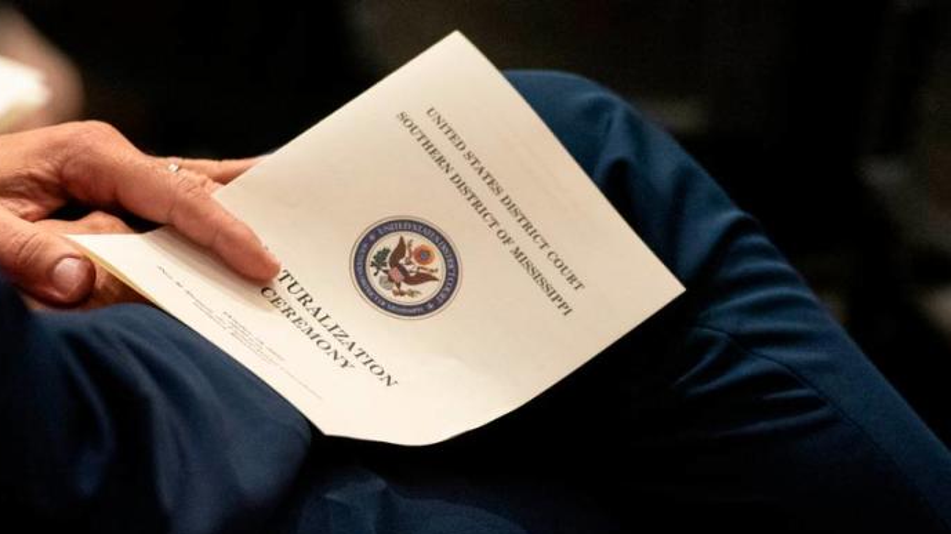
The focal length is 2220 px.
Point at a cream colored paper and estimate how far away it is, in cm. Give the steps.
Pixel: (438, 191)
Edges: (86, 249), (636, 236)
Apparent span = sqrt((636 - 86)^2 + (249 - 236)^2) = 550 px
Physical span: about 20.5 cm
Distance from the camera = focal length * physical span / apparent span = 2220 * 20.5 / 550 = 82.7 cm
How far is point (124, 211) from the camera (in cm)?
86.0
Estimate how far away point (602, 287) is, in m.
0.822
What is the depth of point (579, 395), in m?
0.843
